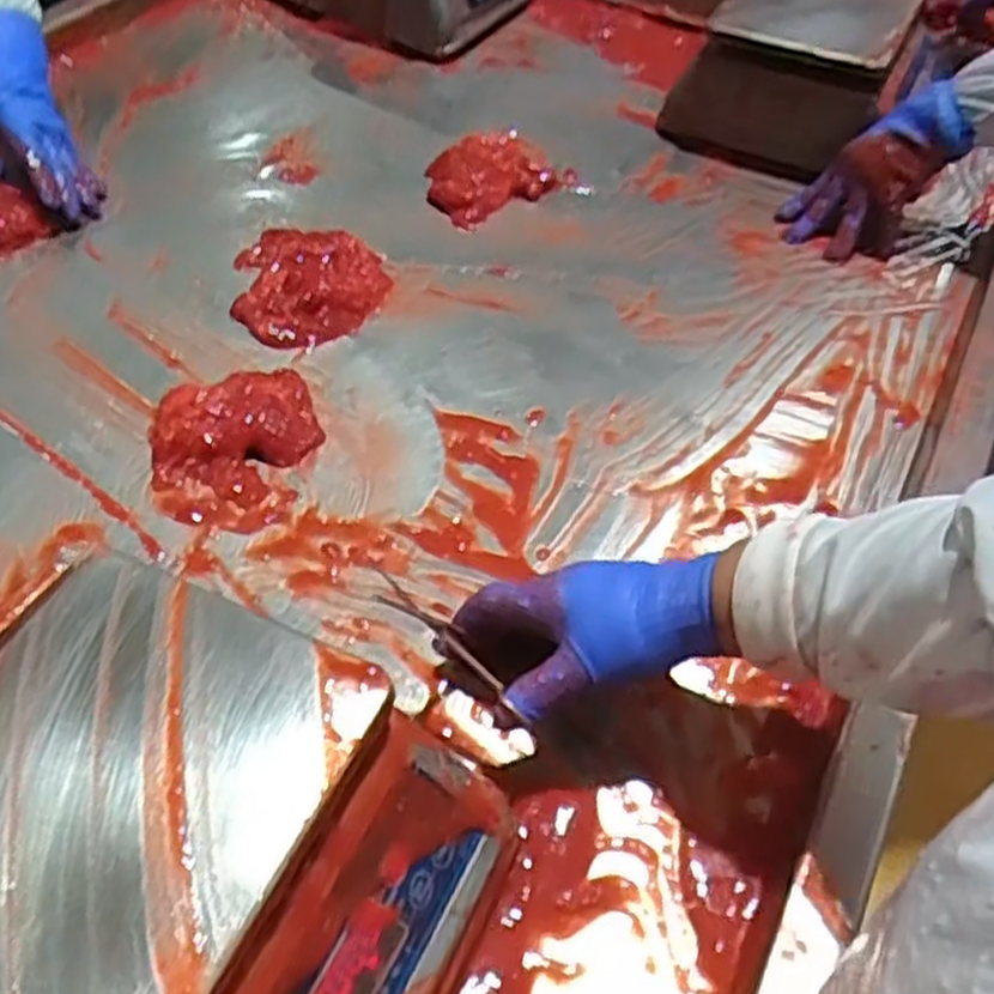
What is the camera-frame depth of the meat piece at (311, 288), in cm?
85.4
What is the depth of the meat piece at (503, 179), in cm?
97.3
